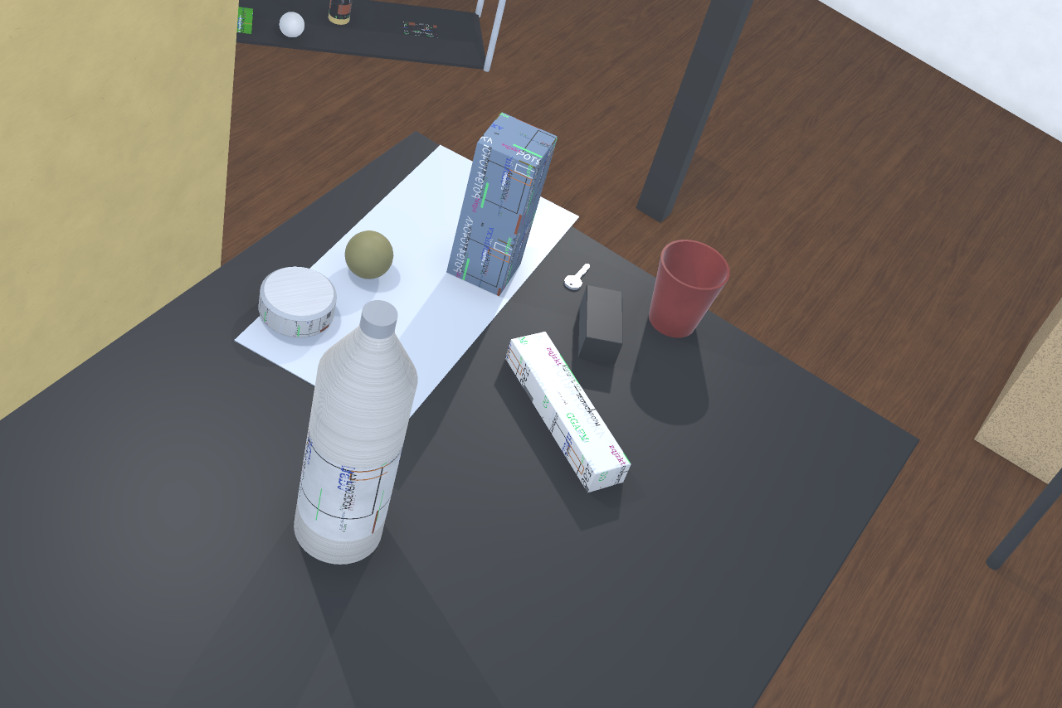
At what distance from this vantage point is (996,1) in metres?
3.621

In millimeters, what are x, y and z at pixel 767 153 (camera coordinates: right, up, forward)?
(591, 502, 3364)

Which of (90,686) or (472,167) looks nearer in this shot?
(90,686)

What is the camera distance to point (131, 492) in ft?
4.323

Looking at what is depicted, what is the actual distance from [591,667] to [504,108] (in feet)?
7.083

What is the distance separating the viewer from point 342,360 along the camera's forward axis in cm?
114.2

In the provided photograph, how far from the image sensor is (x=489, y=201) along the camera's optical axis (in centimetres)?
152.5

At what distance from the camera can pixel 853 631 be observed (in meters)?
2.422

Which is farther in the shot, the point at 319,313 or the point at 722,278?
the point at 722,278

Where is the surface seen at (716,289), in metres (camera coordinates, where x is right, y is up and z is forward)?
(0.216, 0.075, 1.567)

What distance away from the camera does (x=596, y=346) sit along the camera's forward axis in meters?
1.558

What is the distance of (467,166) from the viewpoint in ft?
5.797

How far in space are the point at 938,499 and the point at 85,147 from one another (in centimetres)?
177.3

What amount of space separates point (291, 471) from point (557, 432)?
0.960ft

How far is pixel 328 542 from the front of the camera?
128.7 centimetres

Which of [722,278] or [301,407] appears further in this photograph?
[722,278]

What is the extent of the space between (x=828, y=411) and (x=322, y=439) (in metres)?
0.680
